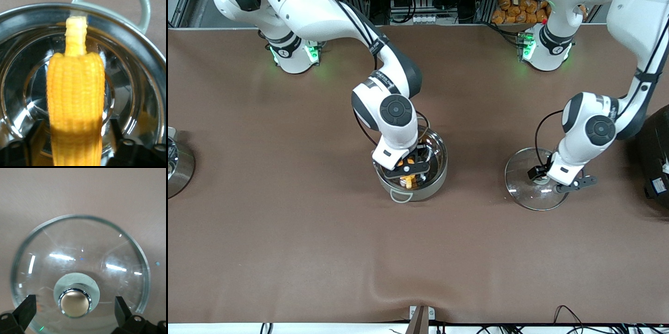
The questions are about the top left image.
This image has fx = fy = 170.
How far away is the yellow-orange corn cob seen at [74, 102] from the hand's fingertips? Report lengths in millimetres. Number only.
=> 37
